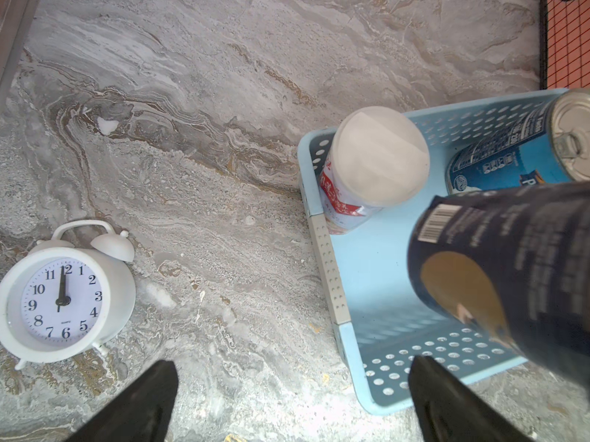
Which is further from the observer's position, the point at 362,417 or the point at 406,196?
the point at 362,417

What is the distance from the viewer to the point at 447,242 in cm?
11.7

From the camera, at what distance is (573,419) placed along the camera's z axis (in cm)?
27.7

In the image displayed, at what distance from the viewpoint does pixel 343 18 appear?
328 millimetres

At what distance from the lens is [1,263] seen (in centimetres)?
22.9

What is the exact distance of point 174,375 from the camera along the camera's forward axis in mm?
94

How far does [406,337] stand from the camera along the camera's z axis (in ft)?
0.863

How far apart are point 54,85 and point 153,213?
0.169 m

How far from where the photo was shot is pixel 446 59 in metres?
0.340

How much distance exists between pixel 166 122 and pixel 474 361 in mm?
367

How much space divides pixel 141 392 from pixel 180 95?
11.29 inches

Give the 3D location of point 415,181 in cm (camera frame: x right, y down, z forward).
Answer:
(7.7, -2.3, 16.0)

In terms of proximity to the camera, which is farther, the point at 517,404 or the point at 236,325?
the point at 517,404

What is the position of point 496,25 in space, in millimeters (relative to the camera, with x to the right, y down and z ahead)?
(292, -265, 363)

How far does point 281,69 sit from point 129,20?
0.180m

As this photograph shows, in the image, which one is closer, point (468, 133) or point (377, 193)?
point (377, 193)

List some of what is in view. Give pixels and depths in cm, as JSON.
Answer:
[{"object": "basket", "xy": [328, 268], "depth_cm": 18.5}]

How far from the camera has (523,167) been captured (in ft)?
0.711
